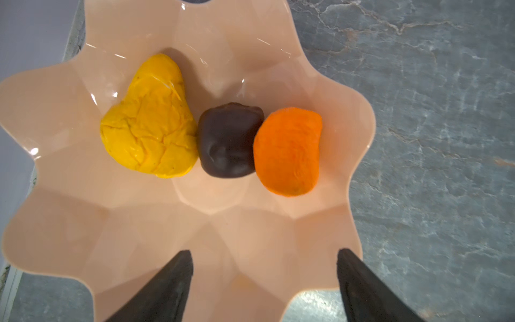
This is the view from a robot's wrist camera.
After turning the image 90 degrees counterclockwise, is the orange near 289,152 below or above the yellow pear?
above
To move the orange near 289,152 onto the spot of the yellow pear by the shortest path, which way does it go in the image, right or left?
left
